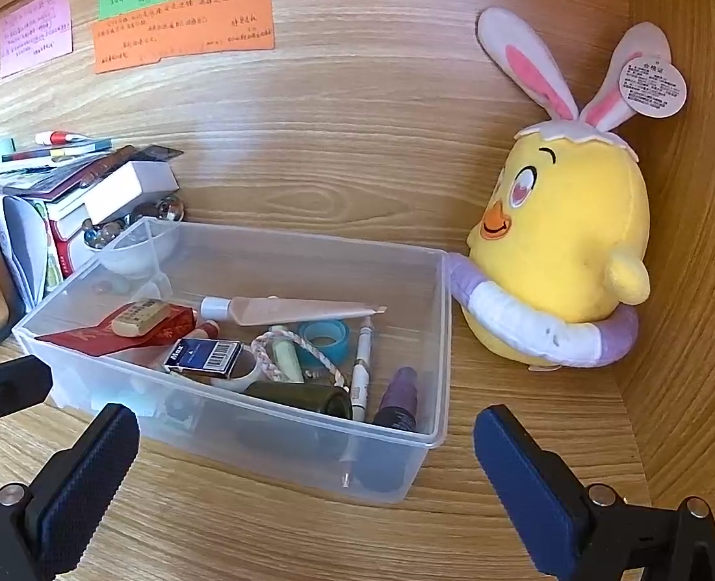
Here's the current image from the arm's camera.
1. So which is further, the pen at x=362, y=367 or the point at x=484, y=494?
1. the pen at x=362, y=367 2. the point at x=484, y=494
1
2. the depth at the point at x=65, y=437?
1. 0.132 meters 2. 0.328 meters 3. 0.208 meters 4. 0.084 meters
3
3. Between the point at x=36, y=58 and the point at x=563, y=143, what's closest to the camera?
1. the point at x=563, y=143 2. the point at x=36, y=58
1
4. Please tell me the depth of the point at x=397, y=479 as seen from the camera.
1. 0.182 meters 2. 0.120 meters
1
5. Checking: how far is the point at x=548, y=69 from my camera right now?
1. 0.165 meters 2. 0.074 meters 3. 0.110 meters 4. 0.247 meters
4
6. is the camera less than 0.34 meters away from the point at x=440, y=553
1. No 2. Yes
2
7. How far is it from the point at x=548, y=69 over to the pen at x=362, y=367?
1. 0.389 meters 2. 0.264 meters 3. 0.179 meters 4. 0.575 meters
2
